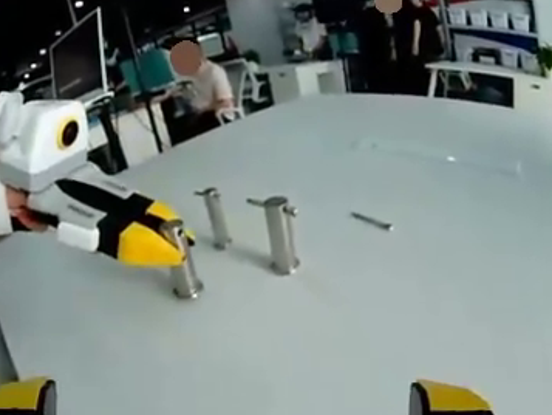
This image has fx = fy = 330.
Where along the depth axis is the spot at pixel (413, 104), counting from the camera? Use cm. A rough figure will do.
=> About 88 cm
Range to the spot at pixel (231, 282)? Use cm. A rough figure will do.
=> About 28 cm
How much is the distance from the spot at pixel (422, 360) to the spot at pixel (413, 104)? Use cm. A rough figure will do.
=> About 87 cm
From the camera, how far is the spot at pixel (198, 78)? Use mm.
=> About 2218 mm
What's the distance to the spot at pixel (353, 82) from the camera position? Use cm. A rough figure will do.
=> About 404 cm
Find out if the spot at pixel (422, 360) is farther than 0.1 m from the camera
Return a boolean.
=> True
